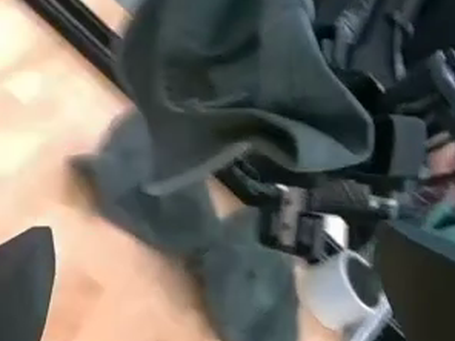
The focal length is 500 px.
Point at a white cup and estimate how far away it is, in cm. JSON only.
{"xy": [338, 284], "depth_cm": 69.9}
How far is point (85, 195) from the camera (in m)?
0.56
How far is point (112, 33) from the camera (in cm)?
75.5
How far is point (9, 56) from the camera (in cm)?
60.9
